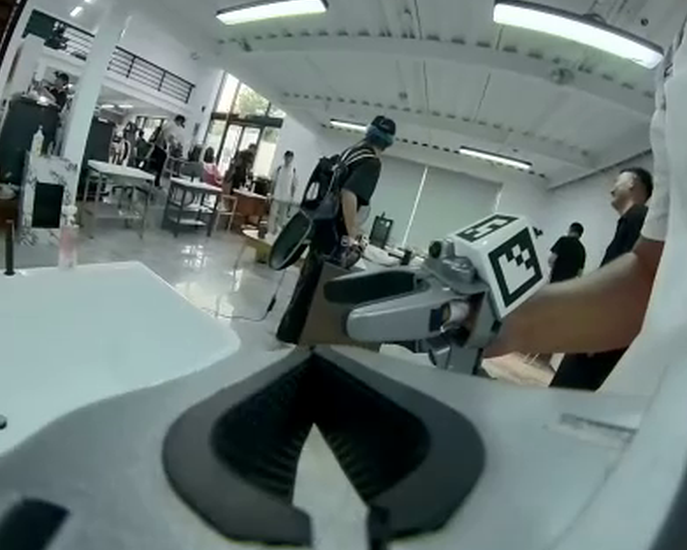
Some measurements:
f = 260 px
The distance between the lens and the surface at [174, 255] is 270 centimeters.
From the viewpoint, the surface at [429, 141] is farther than the surface at [489, 108] by approximately 139 centimeters.
The picture puts the surface at [194, 275] at a depth of 253 centimeters.
Comparing the surface at [461, 278] with the surface at [282, 340], the object at greater depth is the surface at [282, 340].
Between the surface at [429, 141] and the surface at [195, 252], the distance is 433 centimeters.
Along the camera's viewing axis, the surface at [195, 252] is 306 centimeters out.
Measured point to point, the surface at [194, 275] and the surface at [174, 255] are 47 centimeters apart.
The actual distance between the surface at [461, 278] and the surface at [489, 108] is close to 407 centimeters.
